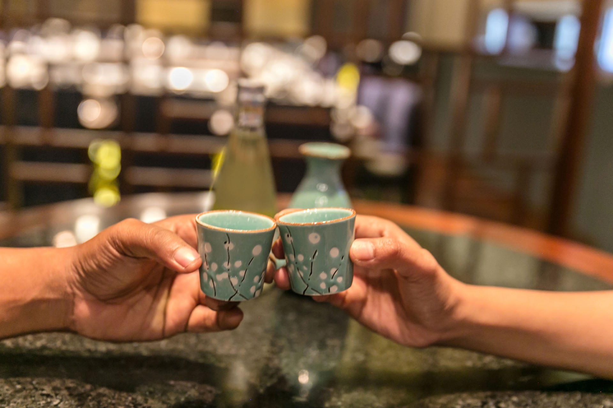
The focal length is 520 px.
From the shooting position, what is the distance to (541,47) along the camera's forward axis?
8.69ft

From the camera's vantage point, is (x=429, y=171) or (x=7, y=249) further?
(x=429, y=171)

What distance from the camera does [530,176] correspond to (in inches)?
118

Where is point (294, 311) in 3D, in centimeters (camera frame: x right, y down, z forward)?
(-2, 17, 80)

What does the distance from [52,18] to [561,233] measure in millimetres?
2852

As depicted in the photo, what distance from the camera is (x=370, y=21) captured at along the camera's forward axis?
3.80 meters

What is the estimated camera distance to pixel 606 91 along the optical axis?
3.31 meters

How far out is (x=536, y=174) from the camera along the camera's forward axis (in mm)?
4141

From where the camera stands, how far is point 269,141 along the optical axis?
2826 millimetres

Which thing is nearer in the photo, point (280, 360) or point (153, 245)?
point (153, 245)

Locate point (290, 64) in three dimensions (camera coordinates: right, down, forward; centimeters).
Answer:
(-11, -95, 351)

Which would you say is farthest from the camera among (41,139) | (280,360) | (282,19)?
(282,19)

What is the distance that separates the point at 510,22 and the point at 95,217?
93.3 inches

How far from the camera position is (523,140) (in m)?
4.34

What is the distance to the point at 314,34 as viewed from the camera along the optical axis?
259cm

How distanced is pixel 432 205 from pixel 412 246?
154 inches

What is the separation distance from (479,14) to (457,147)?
718 millimetres

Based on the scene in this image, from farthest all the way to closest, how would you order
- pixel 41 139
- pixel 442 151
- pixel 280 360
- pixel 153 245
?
pixel 442 151, pixel 41 139, pixel 280 360, pixel 153 245

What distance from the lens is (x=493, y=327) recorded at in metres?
0.66

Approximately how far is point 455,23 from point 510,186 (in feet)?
4.70

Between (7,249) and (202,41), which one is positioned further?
(202,41)

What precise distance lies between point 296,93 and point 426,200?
5.36ft

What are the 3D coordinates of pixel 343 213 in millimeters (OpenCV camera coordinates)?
(41, 11, 570)
